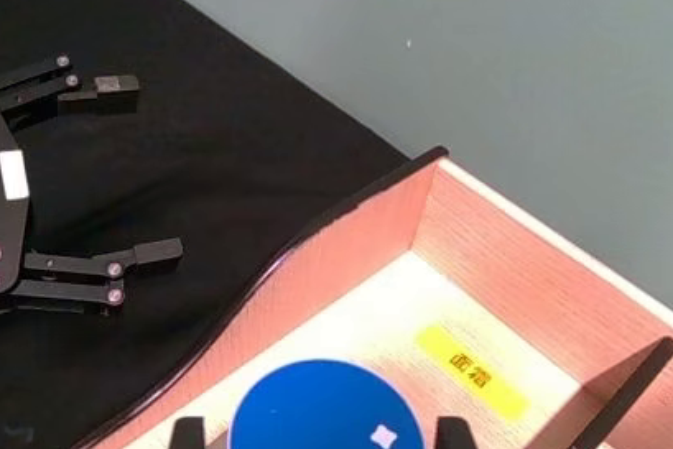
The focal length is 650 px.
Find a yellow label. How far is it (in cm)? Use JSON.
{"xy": [468, 367], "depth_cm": 25.9}
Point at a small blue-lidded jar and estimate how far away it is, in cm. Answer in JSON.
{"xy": [324, 439], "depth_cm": 15.6}
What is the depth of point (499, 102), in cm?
41.0
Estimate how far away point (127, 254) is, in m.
0.244
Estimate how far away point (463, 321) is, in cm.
27.4
